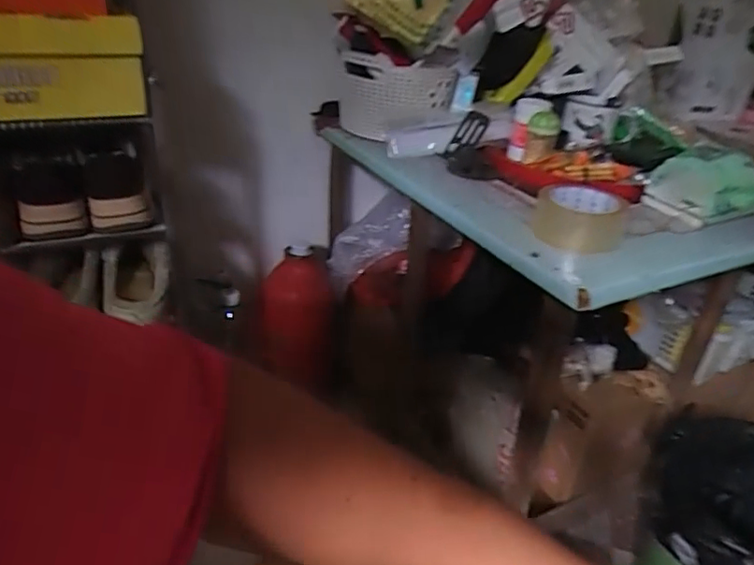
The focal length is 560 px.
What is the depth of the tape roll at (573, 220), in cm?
68.3
